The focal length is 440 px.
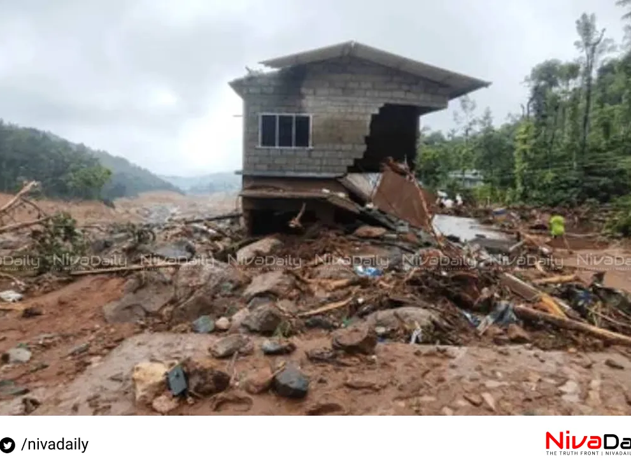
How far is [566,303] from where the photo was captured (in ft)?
19.3

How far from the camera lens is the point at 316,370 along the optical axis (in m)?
3.81

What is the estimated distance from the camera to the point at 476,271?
20.3 ft

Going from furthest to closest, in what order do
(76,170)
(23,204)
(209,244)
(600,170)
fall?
(76,170) → (600,170) → (209,244) → (23,204)

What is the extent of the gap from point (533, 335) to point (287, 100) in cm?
801

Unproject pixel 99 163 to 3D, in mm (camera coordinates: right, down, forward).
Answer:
(-15036, -5060, 30358)

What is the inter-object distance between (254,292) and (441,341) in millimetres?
2571

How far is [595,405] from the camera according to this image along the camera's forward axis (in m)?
3.46

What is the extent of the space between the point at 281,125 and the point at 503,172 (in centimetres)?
1422

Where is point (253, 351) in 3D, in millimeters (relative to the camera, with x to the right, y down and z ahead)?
(-595, 1091, 4178)

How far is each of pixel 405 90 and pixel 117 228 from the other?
9.36 m

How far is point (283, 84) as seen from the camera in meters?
10.8

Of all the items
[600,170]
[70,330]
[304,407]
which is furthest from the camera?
[600,170]

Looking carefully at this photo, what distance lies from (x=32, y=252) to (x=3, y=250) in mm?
2963

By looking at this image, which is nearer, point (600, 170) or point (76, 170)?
point (600, 170)

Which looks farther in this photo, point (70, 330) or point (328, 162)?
point (328, 162)

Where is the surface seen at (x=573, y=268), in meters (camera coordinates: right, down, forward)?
(4.86, 0.61, 8.38)

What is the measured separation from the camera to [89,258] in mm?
8543

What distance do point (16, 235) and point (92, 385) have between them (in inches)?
462

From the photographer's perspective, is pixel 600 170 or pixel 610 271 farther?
pixel 600 170

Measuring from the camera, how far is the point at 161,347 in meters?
4.63

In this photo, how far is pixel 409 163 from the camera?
13.1 m

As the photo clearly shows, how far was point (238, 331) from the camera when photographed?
16.3ft
